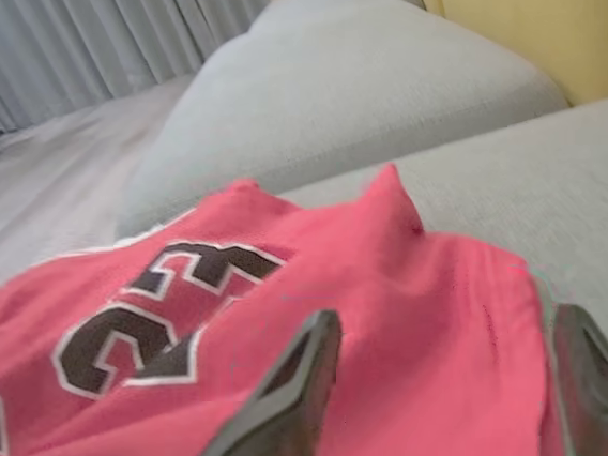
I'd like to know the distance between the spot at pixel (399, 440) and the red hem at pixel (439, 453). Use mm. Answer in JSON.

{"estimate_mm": 15}

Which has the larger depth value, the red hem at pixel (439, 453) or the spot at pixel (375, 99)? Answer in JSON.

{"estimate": "spot at pixel (375, 99)"}

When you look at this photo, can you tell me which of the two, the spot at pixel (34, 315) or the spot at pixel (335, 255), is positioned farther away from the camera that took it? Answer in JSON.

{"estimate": "spot at pixel (34, 315)"}

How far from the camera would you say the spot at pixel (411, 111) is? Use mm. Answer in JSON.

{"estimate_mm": 587}

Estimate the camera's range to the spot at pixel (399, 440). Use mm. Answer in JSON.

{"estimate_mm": 162}

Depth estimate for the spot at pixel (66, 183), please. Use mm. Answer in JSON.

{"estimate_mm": 2271}

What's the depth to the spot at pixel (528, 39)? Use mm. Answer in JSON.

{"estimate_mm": 715}

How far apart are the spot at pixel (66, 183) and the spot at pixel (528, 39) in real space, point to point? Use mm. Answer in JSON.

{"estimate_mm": 1952}

